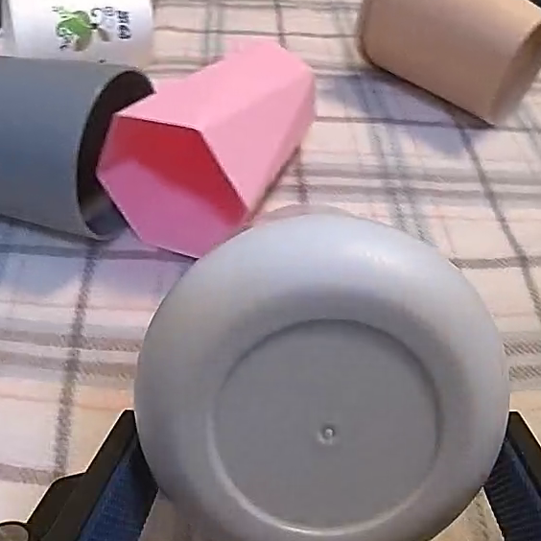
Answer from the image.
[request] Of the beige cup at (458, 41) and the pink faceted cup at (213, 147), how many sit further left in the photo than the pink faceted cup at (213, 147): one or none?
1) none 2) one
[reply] 1
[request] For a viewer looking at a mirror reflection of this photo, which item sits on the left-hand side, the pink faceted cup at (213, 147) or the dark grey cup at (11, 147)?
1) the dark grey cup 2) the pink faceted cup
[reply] 2
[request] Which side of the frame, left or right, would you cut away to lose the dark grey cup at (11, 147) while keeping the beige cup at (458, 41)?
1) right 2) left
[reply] 2
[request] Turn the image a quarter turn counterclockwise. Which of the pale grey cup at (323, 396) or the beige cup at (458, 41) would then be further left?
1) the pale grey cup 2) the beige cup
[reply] 2
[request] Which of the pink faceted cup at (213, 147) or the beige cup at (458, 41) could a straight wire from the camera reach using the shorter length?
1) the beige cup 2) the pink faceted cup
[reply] 2
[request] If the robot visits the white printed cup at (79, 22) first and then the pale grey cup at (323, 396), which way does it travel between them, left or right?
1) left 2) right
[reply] 2
